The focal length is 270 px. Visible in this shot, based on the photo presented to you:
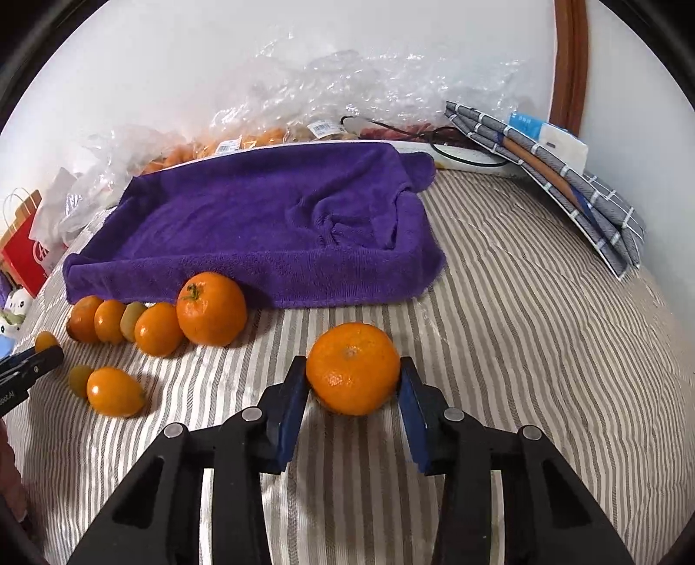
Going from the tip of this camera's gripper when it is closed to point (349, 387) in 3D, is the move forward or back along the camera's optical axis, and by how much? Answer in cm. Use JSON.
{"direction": "back", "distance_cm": 3.8}

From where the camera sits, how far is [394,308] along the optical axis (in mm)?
159

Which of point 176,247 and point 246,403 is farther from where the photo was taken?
point 176,247

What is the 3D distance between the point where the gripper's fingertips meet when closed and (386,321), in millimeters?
37

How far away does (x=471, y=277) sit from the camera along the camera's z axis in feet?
0.569

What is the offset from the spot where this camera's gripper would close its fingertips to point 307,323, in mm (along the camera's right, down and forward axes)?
(-27, -20, 24)

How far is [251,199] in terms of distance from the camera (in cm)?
24.9

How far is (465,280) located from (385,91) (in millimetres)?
348

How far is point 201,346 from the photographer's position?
14.3cm

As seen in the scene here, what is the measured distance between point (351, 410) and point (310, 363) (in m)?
0.024

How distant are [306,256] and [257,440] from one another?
0.095 metres

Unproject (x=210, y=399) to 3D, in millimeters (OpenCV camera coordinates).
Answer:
(-76, 55, 120)

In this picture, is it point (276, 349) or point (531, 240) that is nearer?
point (276, 349)

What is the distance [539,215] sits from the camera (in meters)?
0.240

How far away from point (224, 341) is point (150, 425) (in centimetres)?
7.1

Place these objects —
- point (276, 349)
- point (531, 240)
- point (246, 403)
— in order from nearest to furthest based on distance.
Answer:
point (246, 403) < point (276, 349) < point (531, 240)

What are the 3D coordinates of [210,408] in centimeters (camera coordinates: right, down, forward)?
(-7.5, 5.9, 11.7)

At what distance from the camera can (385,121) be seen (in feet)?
0.999

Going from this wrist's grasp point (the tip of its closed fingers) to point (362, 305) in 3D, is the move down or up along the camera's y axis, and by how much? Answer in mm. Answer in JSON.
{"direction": "up", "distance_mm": 30}

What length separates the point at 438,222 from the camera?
0.719 ft

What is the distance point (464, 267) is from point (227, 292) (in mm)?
155

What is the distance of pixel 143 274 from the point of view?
145 millimetres

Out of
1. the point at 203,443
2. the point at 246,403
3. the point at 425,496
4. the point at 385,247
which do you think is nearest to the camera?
the point at 203,443

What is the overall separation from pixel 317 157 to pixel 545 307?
0.271 meters

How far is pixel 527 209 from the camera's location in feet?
0.812

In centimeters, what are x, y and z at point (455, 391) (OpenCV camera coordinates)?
(5.1, 4.8, 12.2)

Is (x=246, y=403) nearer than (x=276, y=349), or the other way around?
(x=246, y=403)
